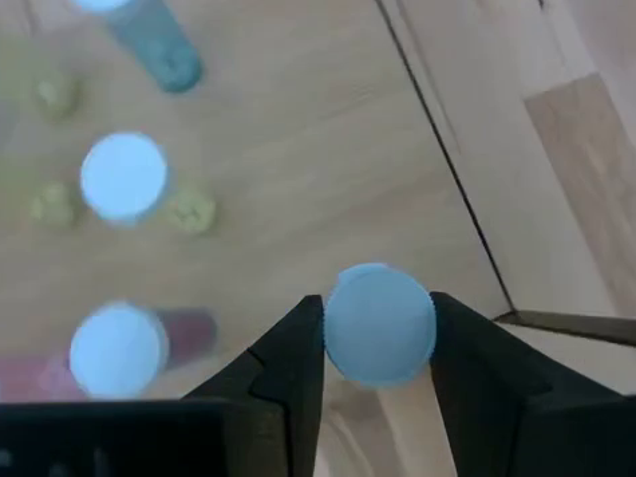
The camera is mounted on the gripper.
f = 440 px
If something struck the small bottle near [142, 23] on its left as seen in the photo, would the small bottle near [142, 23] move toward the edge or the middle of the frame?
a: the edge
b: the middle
b
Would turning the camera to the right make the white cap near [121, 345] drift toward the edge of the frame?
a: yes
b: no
a
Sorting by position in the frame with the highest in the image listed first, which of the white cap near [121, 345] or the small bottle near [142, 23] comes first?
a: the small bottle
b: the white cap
a
